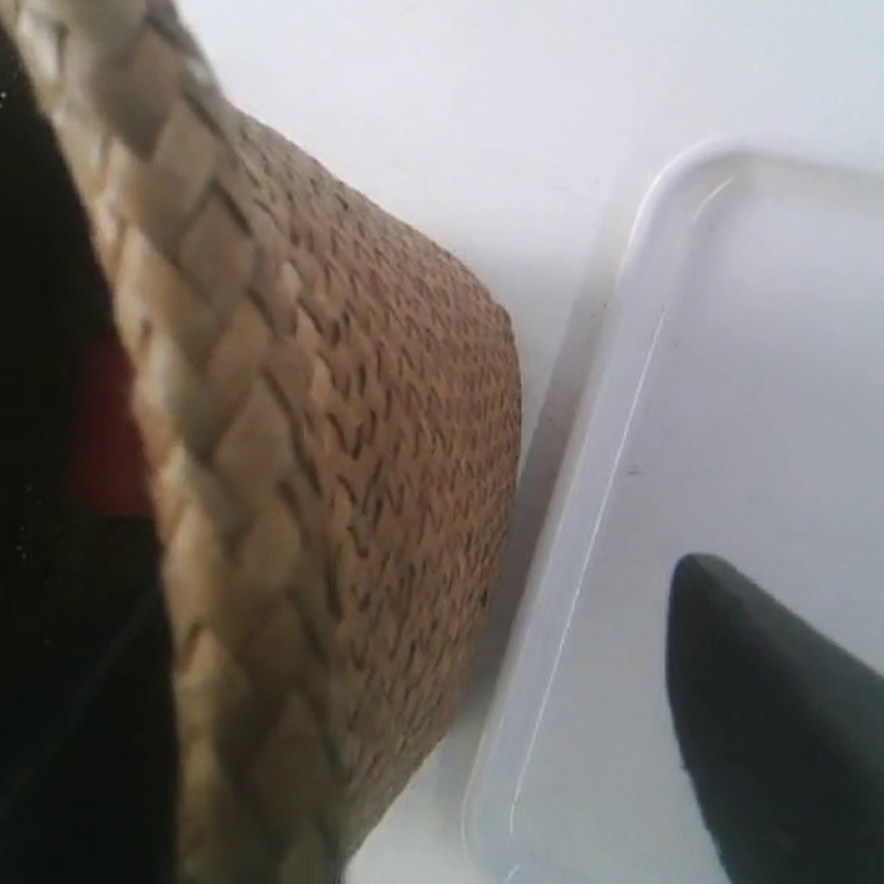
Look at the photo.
### Lateral shift needed to align the end effector with the white tray seen at (796,413)? In inches, please.
Right by 4.5 in.

### After going 8 in forward, am I still short of the white tray seen at (796,413)? True or false?
False.

